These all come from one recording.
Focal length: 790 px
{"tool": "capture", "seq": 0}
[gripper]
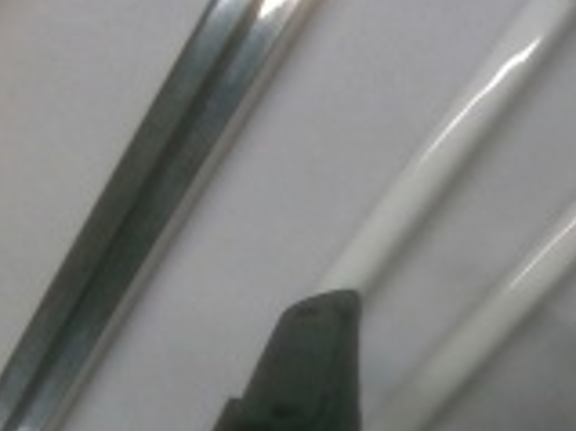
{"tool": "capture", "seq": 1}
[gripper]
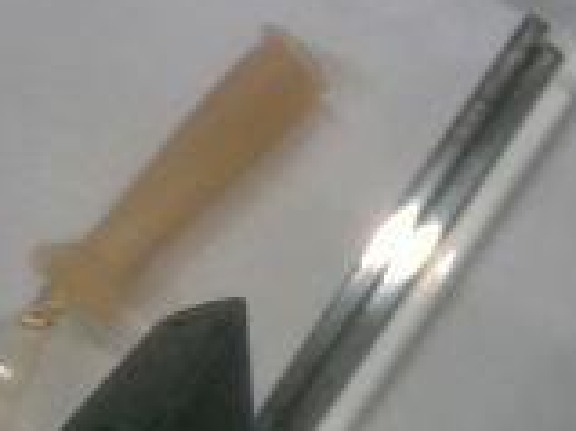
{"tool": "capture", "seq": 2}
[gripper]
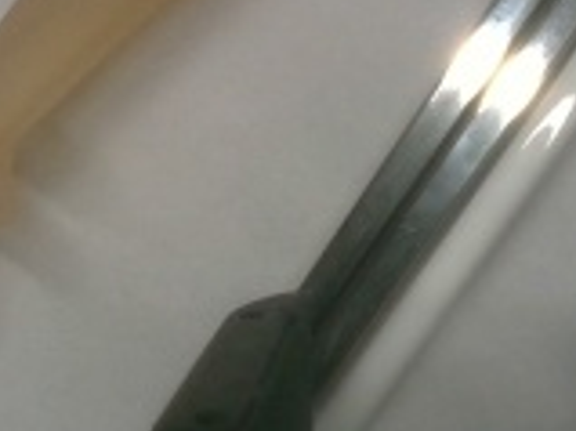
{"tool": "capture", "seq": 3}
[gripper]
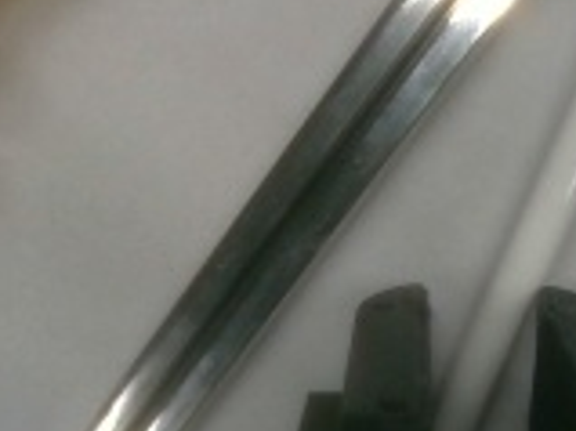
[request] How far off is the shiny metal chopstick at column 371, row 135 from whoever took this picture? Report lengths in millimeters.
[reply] Approx. 110 mm.
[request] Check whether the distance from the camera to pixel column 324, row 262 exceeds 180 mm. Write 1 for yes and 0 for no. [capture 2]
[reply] 0
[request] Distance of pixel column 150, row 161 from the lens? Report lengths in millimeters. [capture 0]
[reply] Approx. 135 mm.
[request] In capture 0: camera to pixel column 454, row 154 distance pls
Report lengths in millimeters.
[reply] Approx. 123 mm.
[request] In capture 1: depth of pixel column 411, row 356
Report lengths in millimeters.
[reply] Approx. 168 mm.
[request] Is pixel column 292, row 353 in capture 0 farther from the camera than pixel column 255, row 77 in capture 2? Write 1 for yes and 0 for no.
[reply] 0
